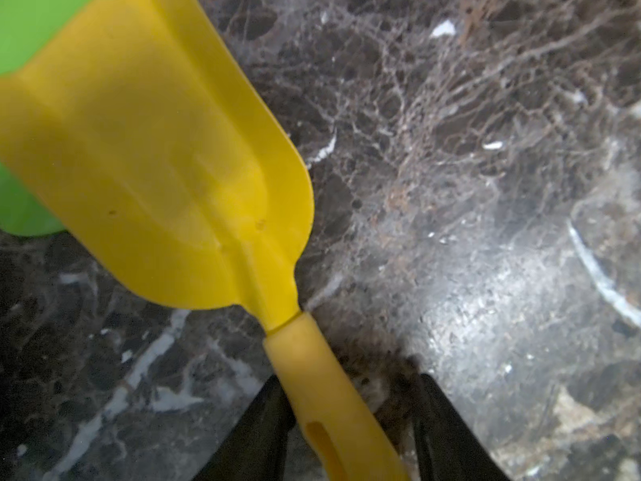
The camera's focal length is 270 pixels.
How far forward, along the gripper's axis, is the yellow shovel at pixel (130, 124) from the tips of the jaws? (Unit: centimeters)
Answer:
2.9 centimeters or so.
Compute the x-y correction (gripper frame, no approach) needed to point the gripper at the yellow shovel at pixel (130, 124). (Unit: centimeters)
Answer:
It's 7.0 centimeters left and 7.8 centimeters up in the gripper's frame.
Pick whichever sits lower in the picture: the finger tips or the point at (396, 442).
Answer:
The point at (396, 442) is lower in the picture.
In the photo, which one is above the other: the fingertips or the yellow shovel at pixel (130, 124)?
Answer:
In the photo, the yellow shovel at pixel (130, 124) is above the fingertips.
